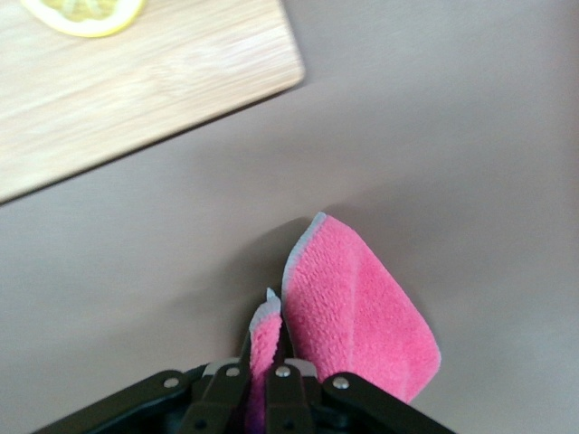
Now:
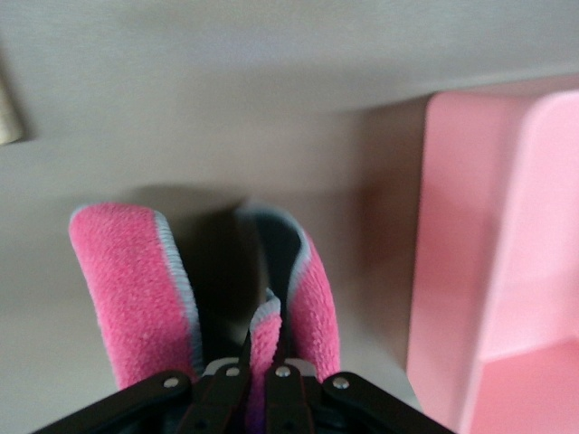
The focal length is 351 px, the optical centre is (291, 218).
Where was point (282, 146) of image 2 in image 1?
[537, 40]
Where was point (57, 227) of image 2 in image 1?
[331, 180]
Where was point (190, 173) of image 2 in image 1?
[452, 91]
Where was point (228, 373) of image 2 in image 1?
on the gripper
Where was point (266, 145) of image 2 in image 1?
[522, 43]
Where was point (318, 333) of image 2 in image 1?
moved
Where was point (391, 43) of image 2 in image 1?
out of view
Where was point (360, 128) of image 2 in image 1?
out of view
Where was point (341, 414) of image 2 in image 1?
on the gripper
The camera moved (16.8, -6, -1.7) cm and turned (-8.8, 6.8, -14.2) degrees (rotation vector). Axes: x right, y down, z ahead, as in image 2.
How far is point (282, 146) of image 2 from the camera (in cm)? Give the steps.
In image 1: (537, 40)
Lens distortion: small
Without the rotation = (537, 40) rotated by (8.8, -6.8, 14.2) degrees = (537, 48)
Parallax in x = 537 - 282 = 255 px
Pixels from centre = 537 - 291 = 246 px
Depth = (focal length * move right - pixels from centre * move ahead) / parallax = (351 * 16.8 - 246 * (-1.7)) / 255 = (5896.8 - (-418.2)) / 255 = 6315 / 255 = 24.8 cm
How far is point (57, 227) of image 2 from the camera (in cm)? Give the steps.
In image 1: (331, 180)
Lens distortion: small
Without the rotation = (331, 180) rotated by (8.8, -6.8, 14.2) degrees = (305, 131)
Parallax in x = 305 - 57 = 248 px
Pixels from centre = 305 - 291 = 14 px
Depth = (focal length * move right - pixels from centre * move ahead) / parallax = (351 * 16.8 - 14 * (-1.7)) / 248 = (5896.8 - (-23.8)) / 248 = 5920.6 / 248 = 23.9 cm
